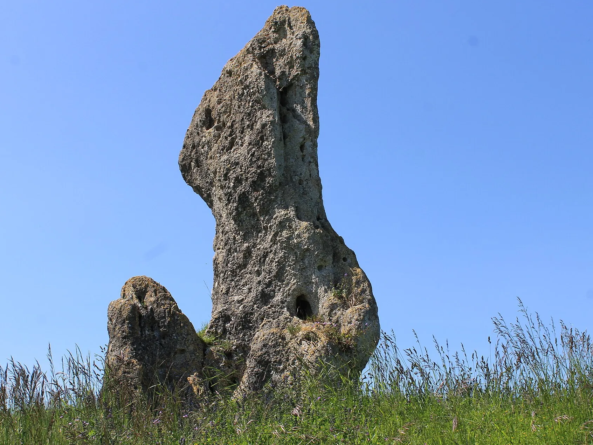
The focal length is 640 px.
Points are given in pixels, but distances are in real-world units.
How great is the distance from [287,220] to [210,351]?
7.00ft

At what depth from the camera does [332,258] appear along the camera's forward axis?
899cm

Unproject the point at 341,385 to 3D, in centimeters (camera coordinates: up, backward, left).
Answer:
(-195, -766, -53)

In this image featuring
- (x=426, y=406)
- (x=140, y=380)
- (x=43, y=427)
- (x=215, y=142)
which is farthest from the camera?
(x=215, y=142)

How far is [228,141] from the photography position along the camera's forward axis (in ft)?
31.6

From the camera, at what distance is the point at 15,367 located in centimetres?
541

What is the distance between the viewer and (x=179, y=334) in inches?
344

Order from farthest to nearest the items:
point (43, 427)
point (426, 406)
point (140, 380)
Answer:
point (140, 380) → point (426, 406) → point (43, 427)

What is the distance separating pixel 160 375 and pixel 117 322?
94cm

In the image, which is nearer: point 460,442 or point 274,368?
point 460,442

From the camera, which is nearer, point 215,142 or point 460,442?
point 460,442

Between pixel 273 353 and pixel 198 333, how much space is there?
5.49 feet

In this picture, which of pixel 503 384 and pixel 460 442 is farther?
pixel 503 384

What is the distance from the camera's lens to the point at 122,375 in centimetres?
834

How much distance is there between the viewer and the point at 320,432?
579 cm

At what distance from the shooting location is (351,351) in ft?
26.6

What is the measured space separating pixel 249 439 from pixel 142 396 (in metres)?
1.94

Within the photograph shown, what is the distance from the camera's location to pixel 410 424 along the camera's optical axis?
572 cm

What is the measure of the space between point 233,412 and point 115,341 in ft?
8.04

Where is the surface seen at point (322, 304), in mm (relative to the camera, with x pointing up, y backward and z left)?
(-1118, -8704, -347)

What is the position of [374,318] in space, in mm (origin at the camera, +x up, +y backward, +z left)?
(-1261, -8432, -1031)

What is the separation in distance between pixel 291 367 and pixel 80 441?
3422mm

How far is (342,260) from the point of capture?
9014mm
